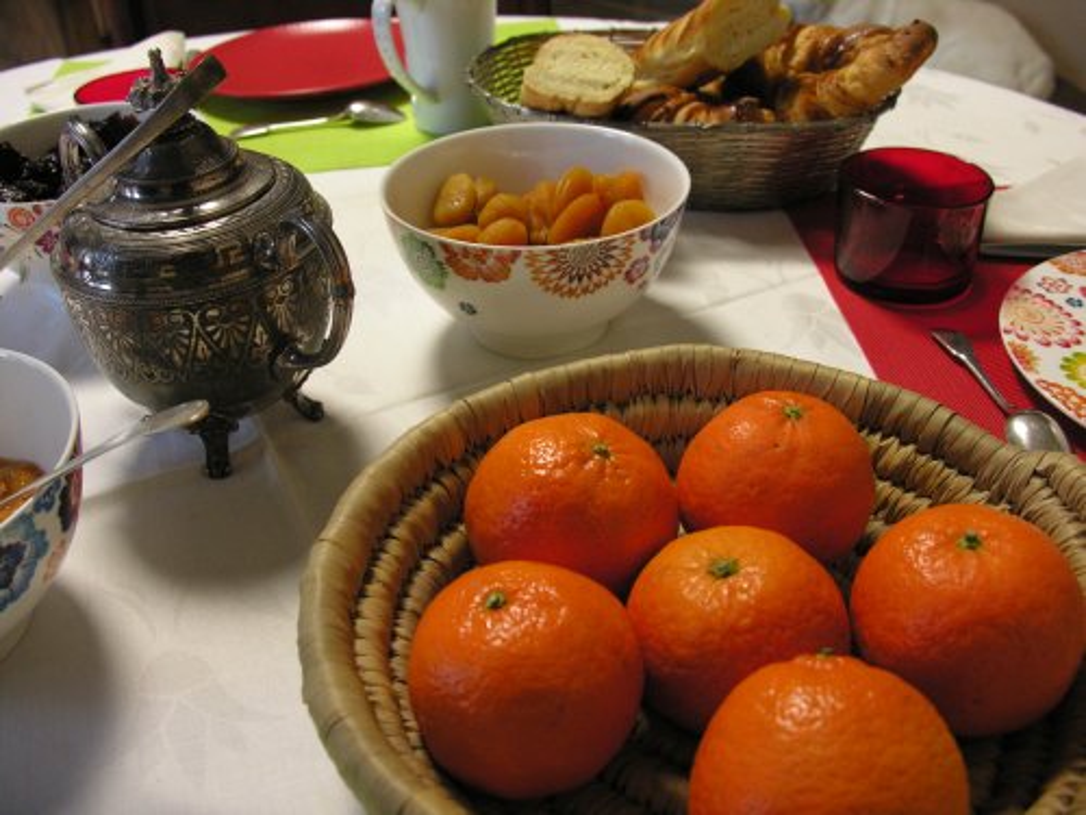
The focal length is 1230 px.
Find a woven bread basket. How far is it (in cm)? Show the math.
Position in the image: (698, 146)
Edge pixels: (468, 72), (832, 177)
Apparent size = √((832 - 468)² + (177 - 72)²) = 379 px
Actual size ≈ 22.2 cm
Depth = focal length × actual size / apparent size = 1230 × 22.2 / 379 = 72.0 cm
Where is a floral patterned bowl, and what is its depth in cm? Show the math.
Position in the image: (535, 272)
Edge pixels: (394, 237), (676, 233)
Apparent size = √((676 - 394)² + (237 - 233)²) = 282 px
Actual size ≈ 13.8 cm
Depth = focal length × actual size / apparent size = 1230 × 13.8 / 282 = 60.2 cm
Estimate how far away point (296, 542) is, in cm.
53.1
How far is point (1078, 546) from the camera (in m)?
0.46
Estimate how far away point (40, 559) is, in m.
0.46
